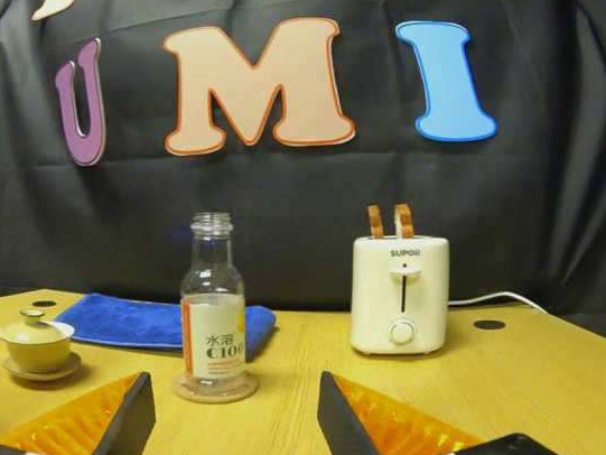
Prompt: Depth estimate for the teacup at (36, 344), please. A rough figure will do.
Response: Around 25 centimeters

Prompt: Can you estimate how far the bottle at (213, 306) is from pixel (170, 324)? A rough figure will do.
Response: Around 20 centimeters

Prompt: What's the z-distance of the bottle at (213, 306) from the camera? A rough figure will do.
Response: Around 31 centimeters

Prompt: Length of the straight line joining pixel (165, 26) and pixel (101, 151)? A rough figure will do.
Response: Around 37 centimeters

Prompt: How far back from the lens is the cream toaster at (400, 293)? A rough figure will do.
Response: Around 42 centimeters

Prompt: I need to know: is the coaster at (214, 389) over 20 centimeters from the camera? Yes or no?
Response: Yes

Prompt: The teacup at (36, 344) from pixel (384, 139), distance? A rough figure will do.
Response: Around 65 centimeters

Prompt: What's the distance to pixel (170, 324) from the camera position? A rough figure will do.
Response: Around 46 centimeters

